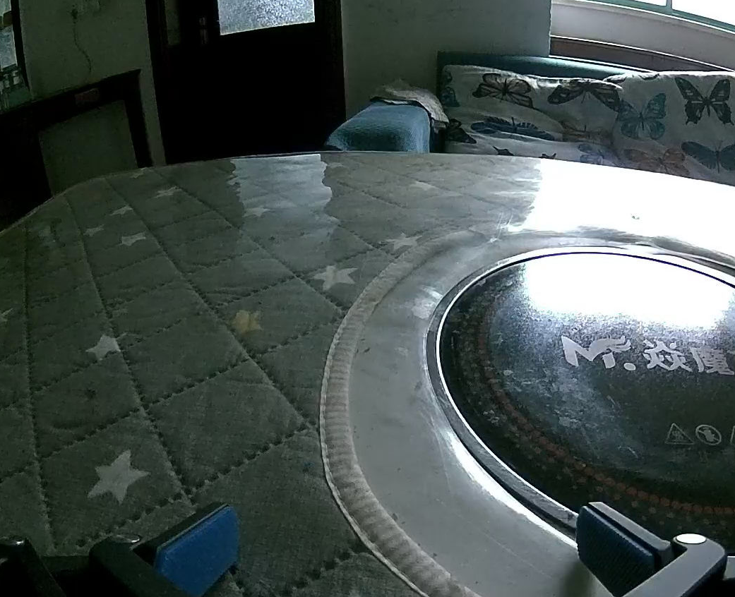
Q: The point at (174,372) or the point at (700,157), farther from camera?
A: the point at (700,157)
Q: So how far is the point at (231,280) from the point at (349,538)? No need to be exact.
A: ~19 cm
Q: Tell me how far into the scene the point at (349,538) sits, measured from the camera. No need to be exact.
A: ~15 cm
Q: Tell me how far into the scene the point at (684,410) sits, measured from the camera. No need to be exact.
A: ~19 cm
Q: Which sits further from the lens, the point at (333,363) or the point at (435,223)?
A: the point at (435,223)
